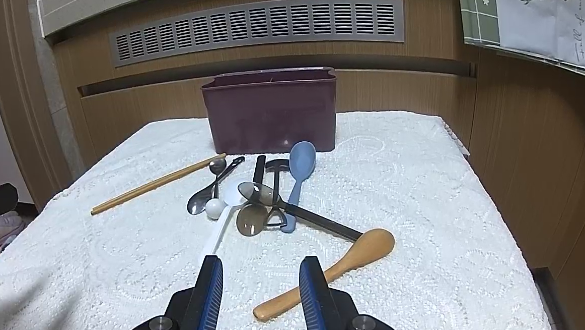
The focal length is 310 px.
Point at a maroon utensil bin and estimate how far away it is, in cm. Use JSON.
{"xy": [256, 110], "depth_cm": 41.7}
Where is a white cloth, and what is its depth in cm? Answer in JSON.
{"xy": [85, 276], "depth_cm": 26.4}
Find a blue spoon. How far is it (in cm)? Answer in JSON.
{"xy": [304, 153], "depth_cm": 39.3}
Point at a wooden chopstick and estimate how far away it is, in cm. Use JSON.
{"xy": [153, 185], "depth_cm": 39.8}
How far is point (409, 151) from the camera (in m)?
0.402
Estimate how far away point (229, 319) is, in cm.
21.5
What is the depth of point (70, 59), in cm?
61.7
